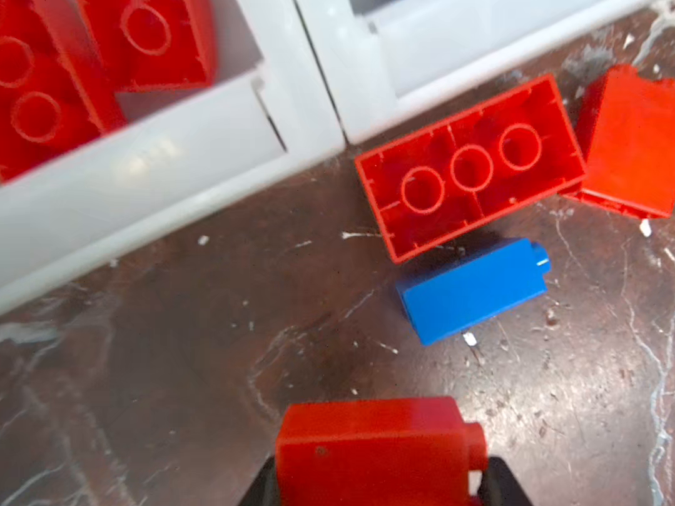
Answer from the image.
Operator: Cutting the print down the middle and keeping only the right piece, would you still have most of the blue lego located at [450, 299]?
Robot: yes
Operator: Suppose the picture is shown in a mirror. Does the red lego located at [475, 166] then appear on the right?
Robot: no
